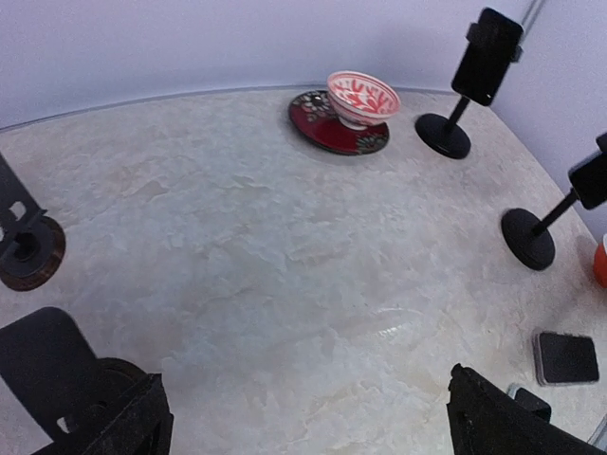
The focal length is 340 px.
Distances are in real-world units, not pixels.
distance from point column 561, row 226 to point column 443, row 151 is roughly 287 millimetres
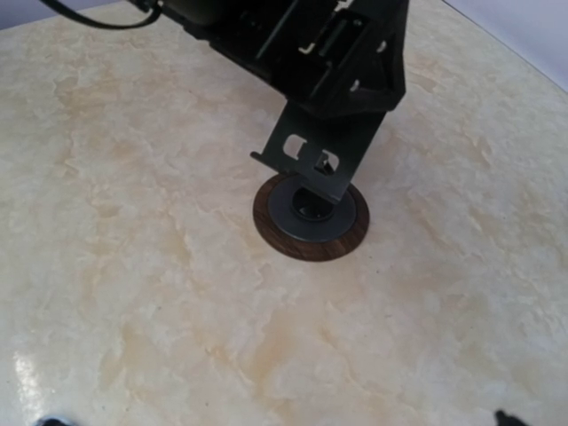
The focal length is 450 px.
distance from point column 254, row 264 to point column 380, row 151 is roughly 173 millimetres
